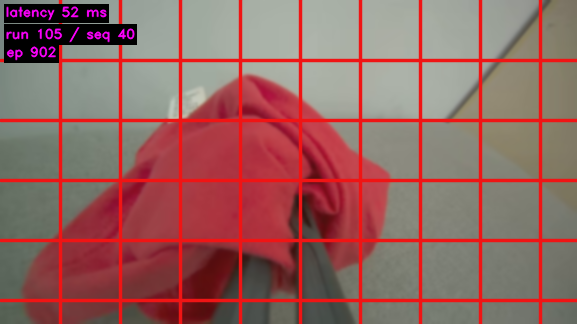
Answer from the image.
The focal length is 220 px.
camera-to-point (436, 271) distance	16.2 cm.
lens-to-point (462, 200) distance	24.1 cm.
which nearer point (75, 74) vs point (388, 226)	Point (388, 226).
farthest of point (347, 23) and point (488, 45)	Point (488, 45).
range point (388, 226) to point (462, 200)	12.4 cm.
